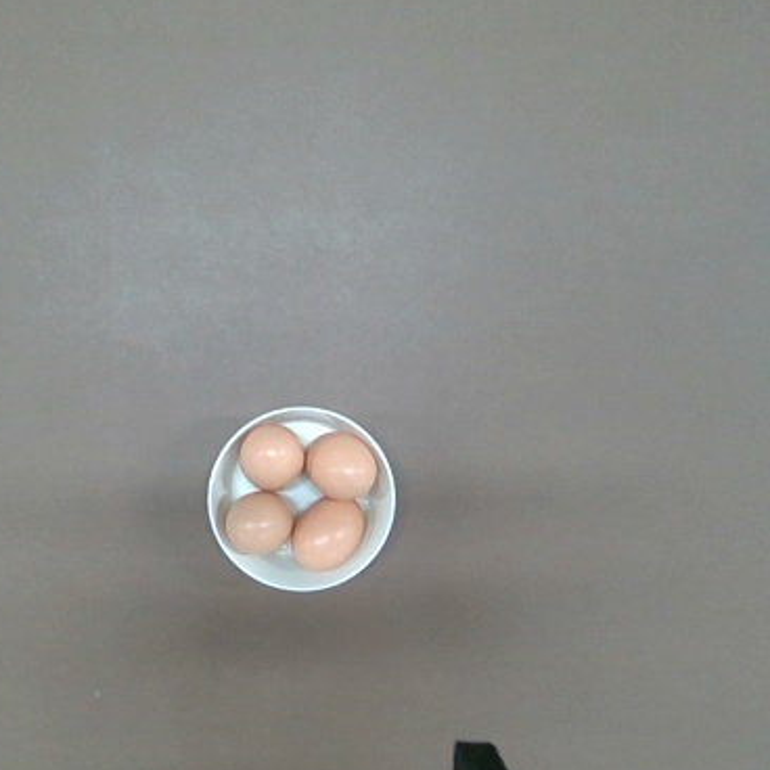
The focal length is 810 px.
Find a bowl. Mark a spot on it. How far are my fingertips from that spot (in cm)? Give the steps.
Where the fingertips would meet: at (221, 758), depth ≈ 16.4 cm
Bowl: at (277, 570), depth ≈ 53.7 cm
Forward = object depth - fingertip depth = 53.7 - 16.4 = 37.3 cm
Right of the fingertips ≈ 1.2 cm
Down from the fingertips ≈ 1.1 cm
Distance = sqrt(forward^2 + right^2 + down^2) = sqrt(37.3^2 + 1.2^2 + 1.1^2) = 37.3 cm
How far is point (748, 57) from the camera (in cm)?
52.1
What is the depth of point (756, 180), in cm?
53.1
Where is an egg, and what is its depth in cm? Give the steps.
Position in the image: (327, 534)
Edge pixels: (329, 499), (329, 568)
Apparent size = 568 - 499 = 69 px
True size ≈ 4.5 cm
Distance = focal length * true size / apparent size = 810 * 4.5 / 69 = 52.8 cm
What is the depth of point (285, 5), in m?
0.520
